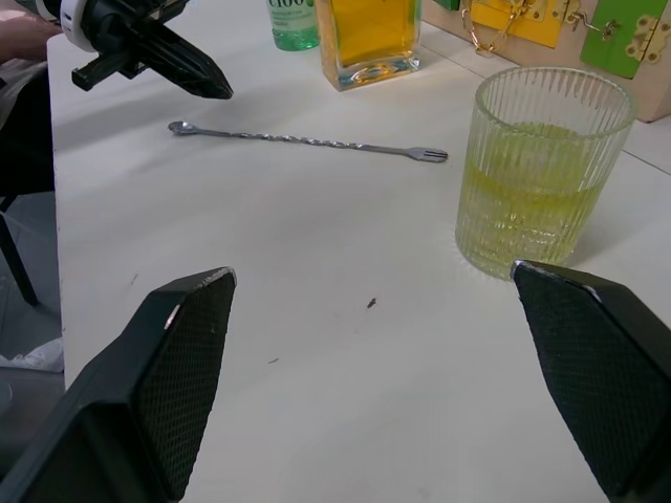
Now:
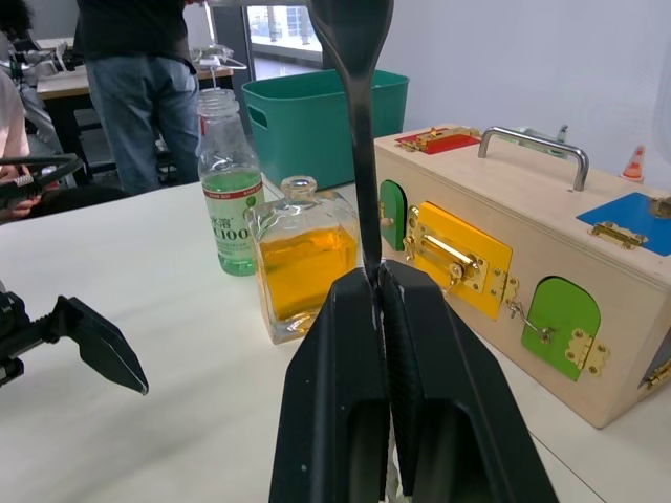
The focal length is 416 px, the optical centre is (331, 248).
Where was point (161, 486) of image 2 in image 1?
[261, 175]
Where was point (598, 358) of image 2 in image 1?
[660, 41]
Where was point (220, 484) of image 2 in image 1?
[310, 172]
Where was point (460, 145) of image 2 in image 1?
out of view
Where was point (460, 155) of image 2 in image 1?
out of view
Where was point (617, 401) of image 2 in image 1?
out of view
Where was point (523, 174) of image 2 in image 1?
out of view
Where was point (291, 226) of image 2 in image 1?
out of view
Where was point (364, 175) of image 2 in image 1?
moved
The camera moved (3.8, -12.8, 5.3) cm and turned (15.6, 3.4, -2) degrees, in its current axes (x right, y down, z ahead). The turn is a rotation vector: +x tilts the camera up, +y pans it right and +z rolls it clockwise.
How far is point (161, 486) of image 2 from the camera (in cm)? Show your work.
In image 1: (261, 175)
Lens distortion: small
Corrected for the turn = (261, 175) rotated by (-15.6, -3.4, 2) degrees = (237, 286)
Parallax in y = 286 − 486 = -200 px
Pixels from centre = 286 − 248 = 38 px
Depth = (focal length × move down − pixels from centre × move ahead) ÷ parallax = (416 × (-12.8) − 38 × 5.3) ÷ (-200) = (-5324.8 − 201.4) ÷ (-200) = -5526.2 ÷ (-200) = 27.6 cm
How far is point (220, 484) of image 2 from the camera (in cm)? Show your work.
In image 1: (310, 172)
Lens distortion: small
Corrected for the turn = (310, 172) rotated by (-15.6, -3.4, 2) degrees = (286, 285)
Parallax in y = 285 − 484 = -199 px
Pixels from centre = 285 − 248 = 37 px
Depth = (focal length × move down − pixels from centre × move ahead) ÷ parallax = (416 × (-12.8) − 37 × 5.3) ÷ (-199) = (-5324.8 − 196.1) ÷ (-199) = -5520.9 ÷ (-199) = 27.7 cm
